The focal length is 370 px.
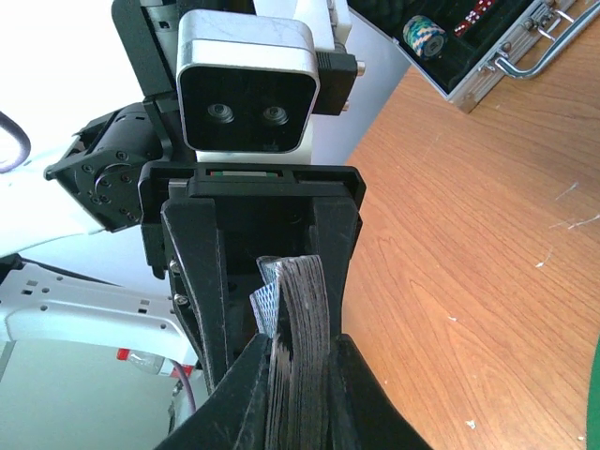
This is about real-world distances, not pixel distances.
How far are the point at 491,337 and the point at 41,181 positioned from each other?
1.112 ft

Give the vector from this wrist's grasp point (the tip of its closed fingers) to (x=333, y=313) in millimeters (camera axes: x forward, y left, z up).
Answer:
(31, -10, 1)

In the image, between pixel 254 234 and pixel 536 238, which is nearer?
pixel 254 234

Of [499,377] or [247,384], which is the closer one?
[247,384]

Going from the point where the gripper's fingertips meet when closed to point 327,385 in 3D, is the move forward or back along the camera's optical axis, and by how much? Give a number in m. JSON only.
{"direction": "back", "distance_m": 0.030}

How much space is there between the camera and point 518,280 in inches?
10.96

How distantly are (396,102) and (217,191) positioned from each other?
458 millimetres

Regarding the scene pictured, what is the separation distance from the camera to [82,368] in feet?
2.766

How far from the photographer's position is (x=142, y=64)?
192 millimetres

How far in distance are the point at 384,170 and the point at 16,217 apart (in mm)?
402

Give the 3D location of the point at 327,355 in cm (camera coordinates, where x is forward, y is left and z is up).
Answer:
(8.0, -0.6, -2.9)

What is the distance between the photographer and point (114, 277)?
0.685 metres

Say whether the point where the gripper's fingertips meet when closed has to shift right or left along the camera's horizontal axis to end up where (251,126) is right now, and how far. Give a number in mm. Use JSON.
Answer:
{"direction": "left", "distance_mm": 18}

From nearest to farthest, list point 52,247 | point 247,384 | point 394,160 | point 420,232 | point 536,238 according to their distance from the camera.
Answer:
1. point 247,384
2. point 536,238
3. point 420,232
4. point 394,160
5. point 52,247

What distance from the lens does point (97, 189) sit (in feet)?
0.744

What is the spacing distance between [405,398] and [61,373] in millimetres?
845

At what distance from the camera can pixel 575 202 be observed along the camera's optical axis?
0.866ft

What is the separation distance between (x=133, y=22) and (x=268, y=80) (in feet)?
0.374

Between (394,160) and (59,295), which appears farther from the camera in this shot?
(394,160)

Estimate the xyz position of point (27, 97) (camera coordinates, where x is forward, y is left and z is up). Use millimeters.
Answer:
(512, 384, 177)

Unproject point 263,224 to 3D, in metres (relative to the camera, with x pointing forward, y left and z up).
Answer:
(0.160, 0.015, -0.001)

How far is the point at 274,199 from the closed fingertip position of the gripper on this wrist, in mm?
71

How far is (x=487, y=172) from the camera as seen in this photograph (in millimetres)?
344

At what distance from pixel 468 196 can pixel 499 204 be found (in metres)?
0.037

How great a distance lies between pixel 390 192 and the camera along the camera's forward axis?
466 millimetres

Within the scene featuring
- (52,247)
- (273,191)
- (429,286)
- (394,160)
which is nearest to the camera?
(273,191)

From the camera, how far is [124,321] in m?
0.362
